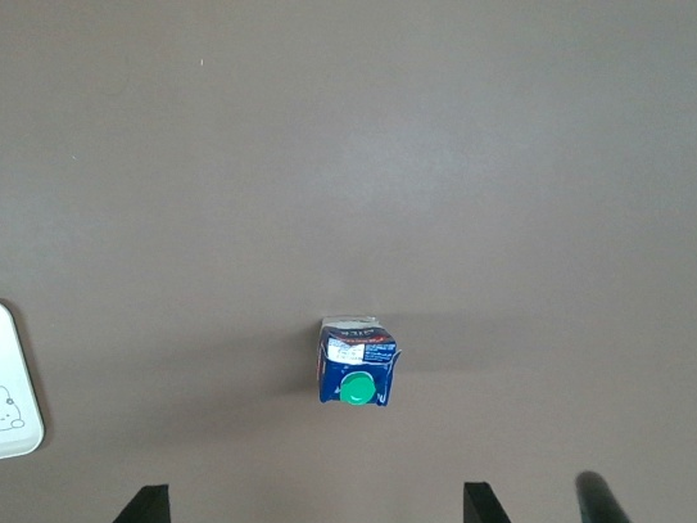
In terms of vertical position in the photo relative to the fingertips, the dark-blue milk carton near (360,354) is further up.
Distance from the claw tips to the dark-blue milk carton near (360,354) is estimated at 0.310 m.
